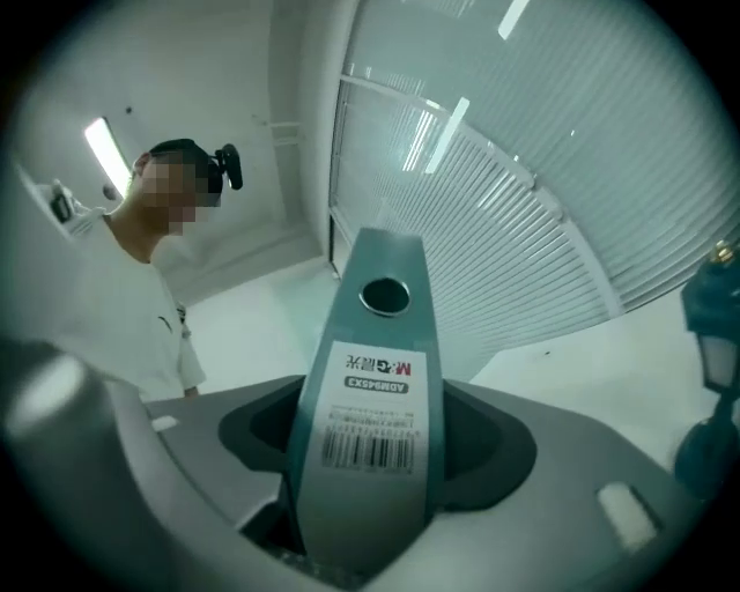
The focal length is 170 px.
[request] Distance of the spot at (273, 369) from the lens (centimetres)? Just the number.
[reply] 185.5
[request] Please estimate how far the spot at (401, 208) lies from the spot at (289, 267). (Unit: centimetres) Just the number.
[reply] 195.3
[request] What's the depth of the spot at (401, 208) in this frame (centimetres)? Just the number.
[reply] 75.2
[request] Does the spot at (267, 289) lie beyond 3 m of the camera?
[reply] No
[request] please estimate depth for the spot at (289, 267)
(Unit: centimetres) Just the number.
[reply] 224.5
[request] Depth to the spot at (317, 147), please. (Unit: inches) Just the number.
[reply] 47.0
